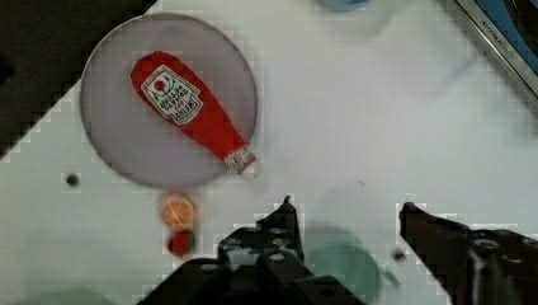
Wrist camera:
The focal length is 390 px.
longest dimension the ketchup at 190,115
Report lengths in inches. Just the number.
7.5
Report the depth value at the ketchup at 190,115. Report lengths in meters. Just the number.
0.489
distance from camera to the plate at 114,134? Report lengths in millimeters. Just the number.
527
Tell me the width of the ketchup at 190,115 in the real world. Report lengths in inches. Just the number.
2.3
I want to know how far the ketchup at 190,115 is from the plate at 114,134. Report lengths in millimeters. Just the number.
119
